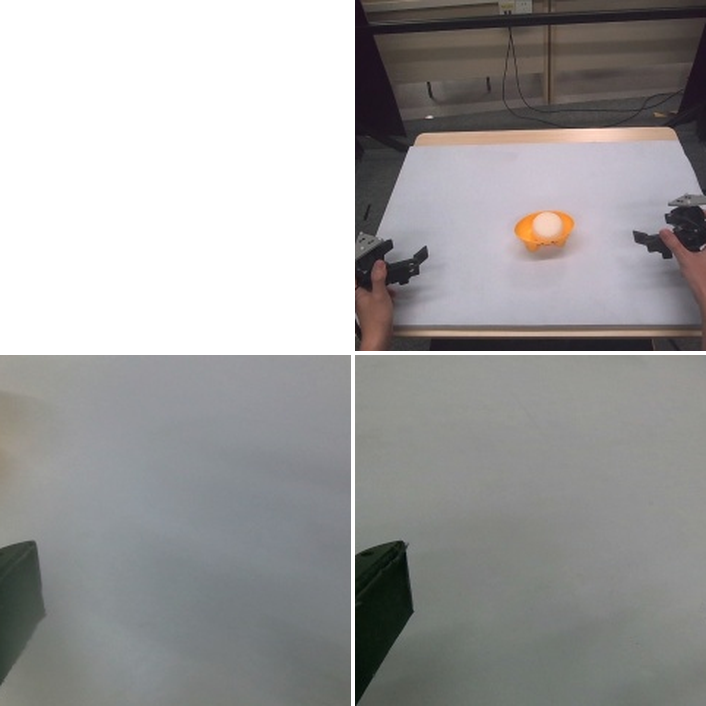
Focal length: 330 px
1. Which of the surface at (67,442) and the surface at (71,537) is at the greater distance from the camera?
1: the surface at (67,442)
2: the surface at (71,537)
1
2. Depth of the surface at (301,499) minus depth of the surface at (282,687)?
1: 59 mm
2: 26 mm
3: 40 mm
3
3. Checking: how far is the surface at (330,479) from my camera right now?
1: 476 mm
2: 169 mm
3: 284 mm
2
